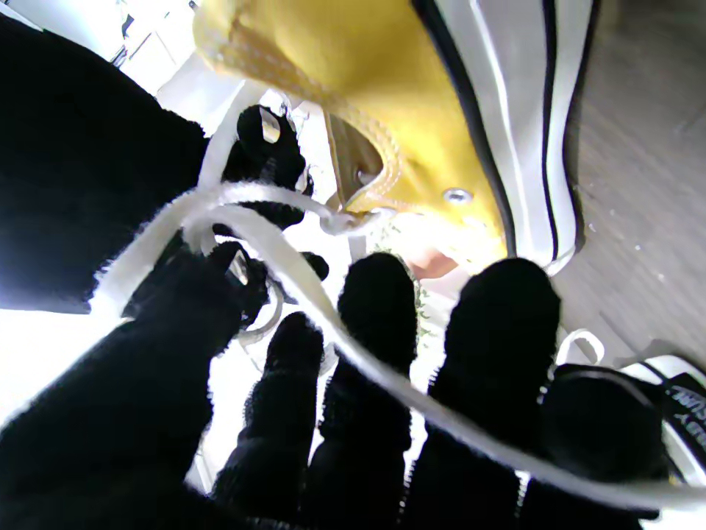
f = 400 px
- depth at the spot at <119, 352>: 2.4 inches
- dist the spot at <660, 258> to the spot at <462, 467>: 3.9 inches
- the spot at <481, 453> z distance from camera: 2.7 inches
